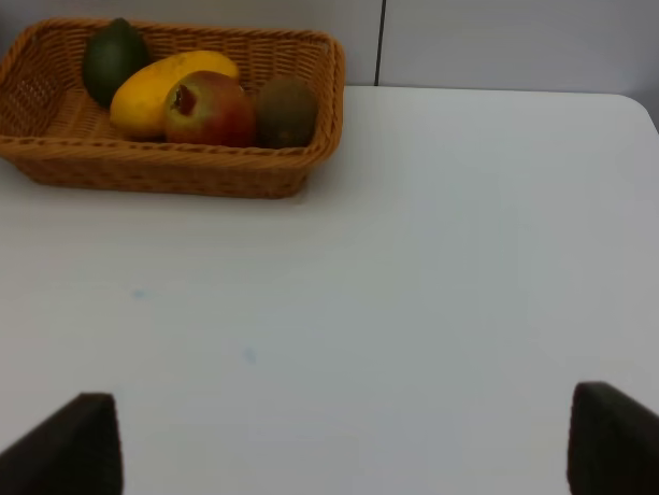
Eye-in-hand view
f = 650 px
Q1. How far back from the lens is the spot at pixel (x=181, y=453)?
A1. about 396 millimeters

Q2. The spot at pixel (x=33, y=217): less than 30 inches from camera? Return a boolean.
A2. true

